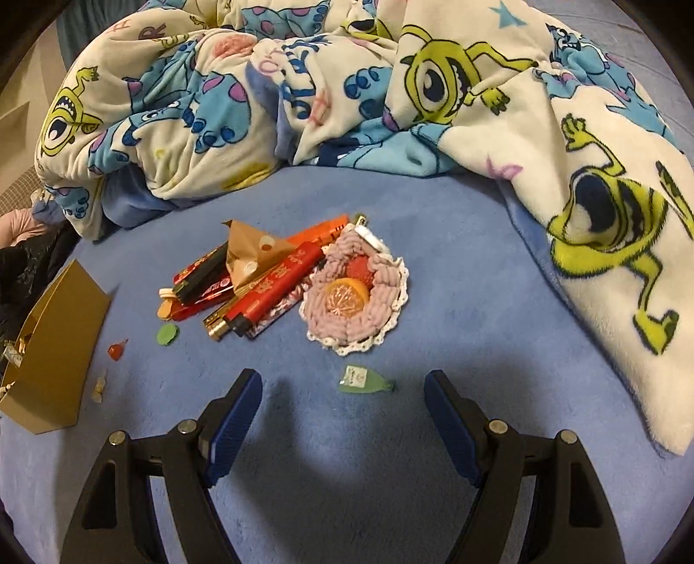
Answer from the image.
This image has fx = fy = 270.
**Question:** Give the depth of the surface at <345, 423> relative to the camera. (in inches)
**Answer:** 4.5 inches

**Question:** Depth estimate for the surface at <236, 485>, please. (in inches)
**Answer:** 4.0 inches

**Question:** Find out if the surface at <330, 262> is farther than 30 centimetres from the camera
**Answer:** no

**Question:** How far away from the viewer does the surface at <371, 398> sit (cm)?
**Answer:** 12.0 centimetres

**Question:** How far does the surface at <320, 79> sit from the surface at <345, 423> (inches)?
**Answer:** 15.3 inches

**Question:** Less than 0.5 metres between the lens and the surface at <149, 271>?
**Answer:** yes

